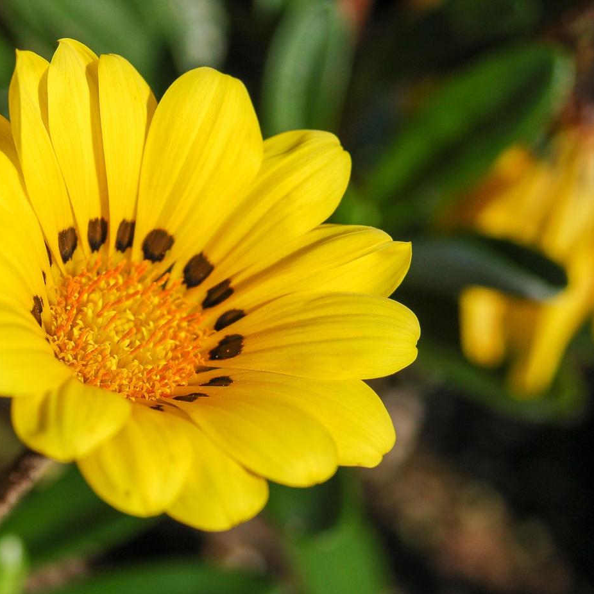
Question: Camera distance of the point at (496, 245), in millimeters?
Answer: 246 millimeters or so.

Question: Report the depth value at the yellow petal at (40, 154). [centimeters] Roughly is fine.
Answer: I'd say 17 centimeters.

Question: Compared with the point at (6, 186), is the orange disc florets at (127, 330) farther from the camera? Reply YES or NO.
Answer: YES

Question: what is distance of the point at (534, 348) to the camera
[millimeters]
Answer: Depth: 269 millimeters.

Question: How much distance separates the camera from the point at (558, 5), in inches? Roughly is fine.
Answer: It's 12 inches away.

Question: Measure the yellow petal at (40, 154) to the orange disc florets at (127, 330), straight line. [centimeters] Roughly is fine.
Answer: Roughly 4 centimeters.

